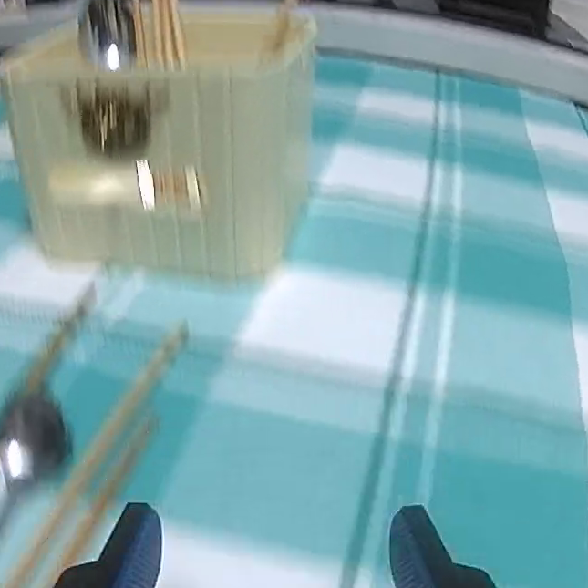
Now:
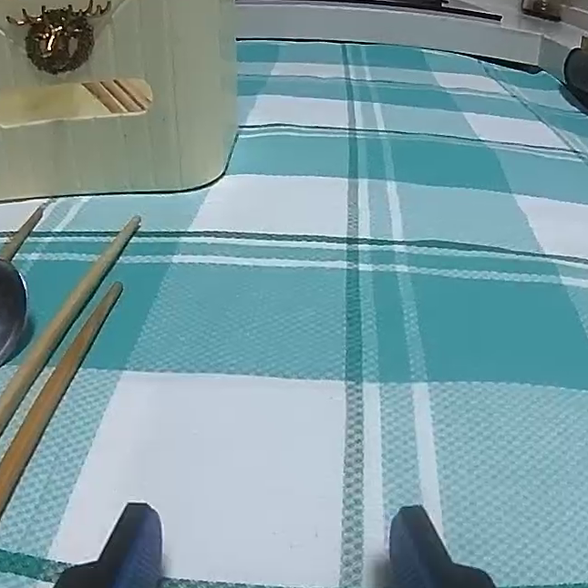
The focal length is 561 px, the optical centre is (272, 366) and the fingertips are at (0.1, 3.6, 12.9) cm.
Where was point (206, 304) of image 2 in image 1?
[233, 459]
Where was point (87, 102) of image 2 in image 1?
[143, 190]
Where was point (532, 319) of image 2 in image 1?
[542, 518]
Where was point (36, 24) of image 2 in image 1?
[91, 104]
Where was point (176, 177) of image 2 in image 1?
[231, 268]
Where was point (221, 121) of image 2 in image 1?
[281, 214]
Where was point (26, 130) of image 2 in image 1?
[82, 204]
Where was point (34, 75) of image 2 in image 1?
[89, 152]
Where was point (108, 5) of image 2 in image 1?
[167, 100]
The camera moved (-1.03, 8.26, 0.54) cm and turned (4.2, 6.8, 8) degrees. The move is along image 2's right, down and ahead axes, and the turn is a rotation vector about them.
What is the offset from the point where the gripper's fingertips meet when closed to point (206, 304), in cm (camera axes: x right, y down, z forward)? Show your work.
Match in image 1: (233, 459)
Lens distortion: small
Without the rotation = (233, 459) rotated by (-4.2, -6.8, -8) degrees = (181, 513)
Parallax in y = 513 - 304 = 209 px
Pixels from centre = 513 - 366 = 147 px
Depth = (focal length * move down - pixels from centre * move ahead) / parallax = (561 * 8.26 - 147 * 0.54) / 209 = (4633.86 - 79.38) / 209 = 4554.48 / 209 = 21.8 cm
Right of the camera = (x - centre x) * depth / focal length = (206 - 272) * 21.8 / 561 = -2.6 cm
Down from the camera = (y - centre y) * depth / focal length = (304 - 366) * 21.8 / 561 = -2.4 cm
From the fingertips = (right, down, depth) - fingertips = (-2.6, -2.4, 21.8) - (0.1, 3.6, 12.9) = (-2.7, -6.0, 8.9) cm
Would the fingertips close on that exact spot? no
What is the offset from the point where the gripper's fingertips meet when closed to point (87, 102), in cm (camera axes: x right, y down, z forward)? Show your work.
Match in image 1: (143, 190)
Lens distortion: too large to triangulate
Estimated depth: about 26.3 cm
Right of the camera: about -9.8 cm
Down from the camera: about -14.1 cm
From the fingertips = (right, down, depth) - fingertips = (-9.8, -14.1, 26.3) - (0.1, 3.6, 12.9) = (-9.9, -17.7, 13.4) cm
Would the fingertips close on that exact spot? no
